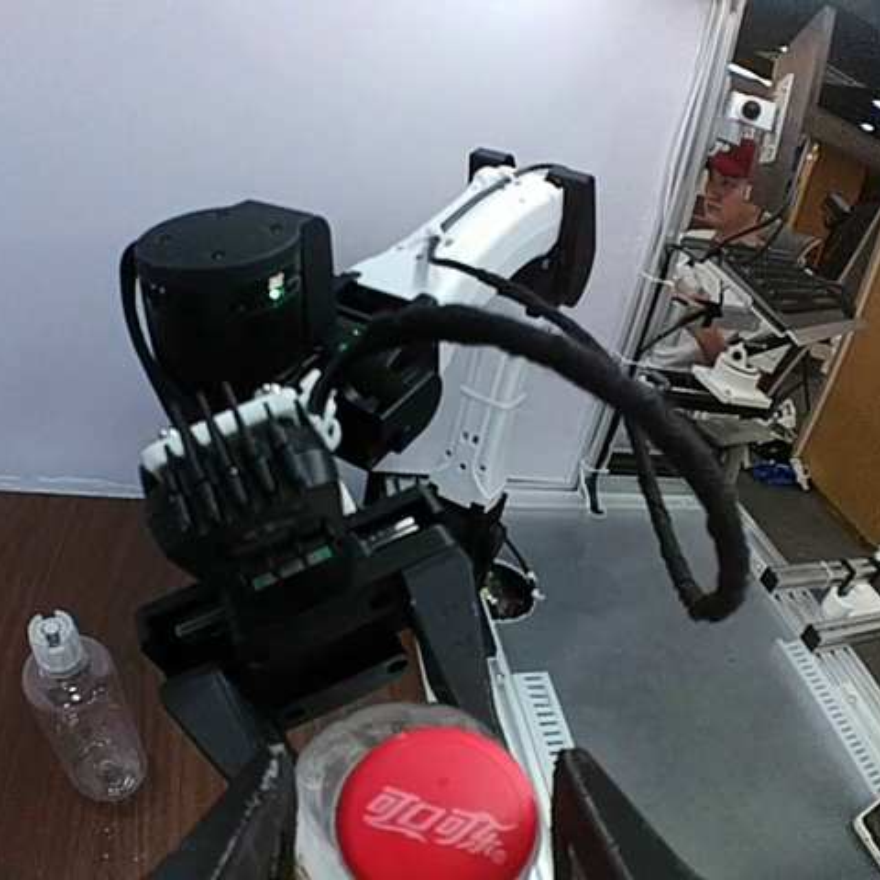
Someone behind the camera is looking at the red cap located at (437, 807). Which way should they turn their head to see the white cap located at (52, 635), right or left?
Left

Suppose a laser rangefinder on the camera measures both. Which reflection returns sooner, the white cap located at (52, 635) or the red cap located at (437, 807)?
The red cap

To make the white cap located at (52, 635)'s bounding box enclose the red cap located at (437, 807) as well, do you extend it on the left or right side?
Right

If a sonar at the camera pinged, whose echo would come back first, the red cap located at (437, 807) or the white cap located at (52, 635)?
The red cap

